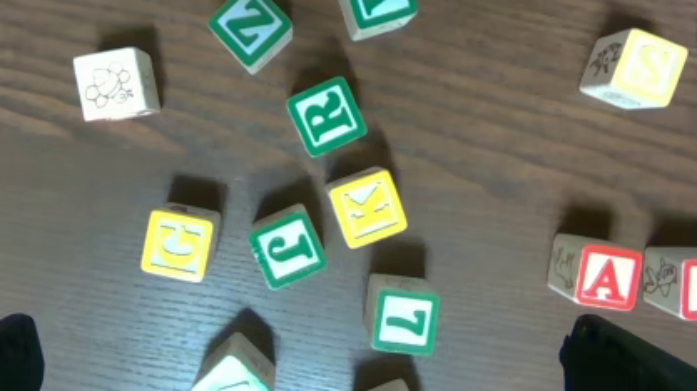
the green-framed cube at [251, 27] distance from lens: 0.252 m
range to the yellow cube at [363, 194]: 0.256 m
the yellow cube at [363, 194] est. width: 0.030 m
gripper opening for the green-framed cube at [251, 27]: 0.033 m
